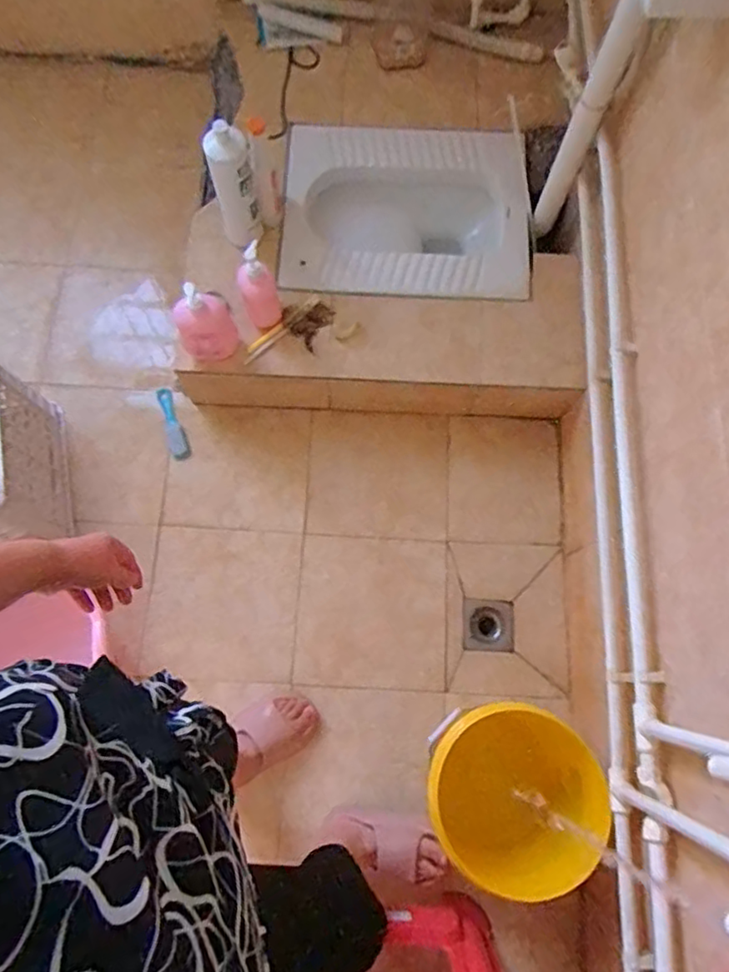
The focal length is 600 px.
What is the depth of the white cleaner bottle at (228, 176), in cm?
112.4
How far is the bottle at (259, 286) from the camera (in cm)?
111.4
